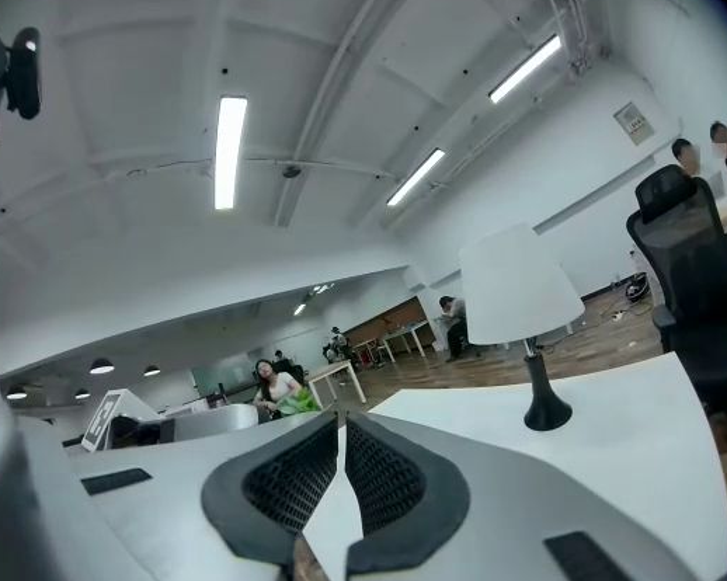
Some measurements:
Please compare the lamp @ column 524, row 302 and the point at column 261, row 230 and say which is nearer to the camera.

The lamp @ column 524, row 302

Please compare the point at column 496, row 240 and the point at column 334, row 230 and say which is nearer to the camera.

The point at column 496, row 240

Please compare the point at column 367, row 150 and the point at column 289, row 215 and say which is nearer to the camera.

The point at column 367, row 150

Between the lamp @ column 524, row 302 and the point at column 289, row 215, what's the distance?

3.73 m

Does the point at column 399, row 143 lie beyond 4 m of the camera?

No

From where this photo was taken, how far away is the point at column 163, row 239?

2.47 m

